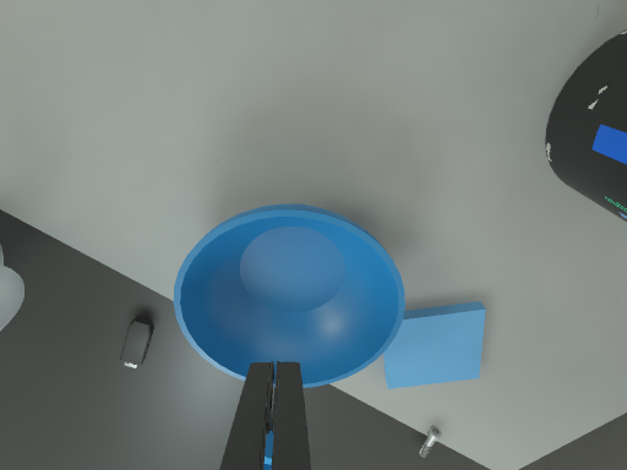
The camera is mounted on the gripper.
the tile at (x=436, y=345) depth estimate:
22.6 cm
the plug at (x=137, y=342) depth estimate:
22.0 cm
the spot at (x=614, y=469) depth estimate:
31.3 cm
the spot at (x=459, y=451) depth estimate:
29.4 cm
the bolt at (x=431, y=437) depth estimate:
27.1 cm
the spot at (x=203, y=260) depth estimate:
17.6 cm
